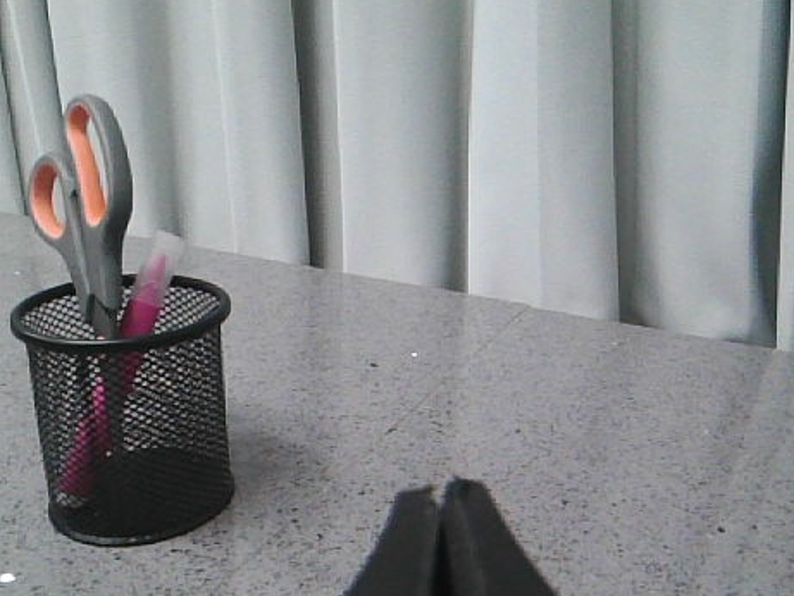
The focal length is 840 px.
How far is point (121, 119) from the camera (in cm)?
79.2
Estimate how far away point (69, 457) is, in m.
0.349
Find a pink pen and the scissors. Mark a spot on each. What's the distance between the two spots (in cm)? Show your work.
Pink pen: at (90, 450), depth ≈ 34.5 cm
Scissors: at (86, 238), depth ≈ 38.0 cm
Offset in the image plane ≈ 9.1 cm
Depth offset = 38.0 − 34.5 = 3.5 cm
Total distance = √(offset in the image plane² + depth offset²) = √(9.1² + 3.5²) = 9.7 cm
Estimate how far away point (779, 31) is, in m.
0.587
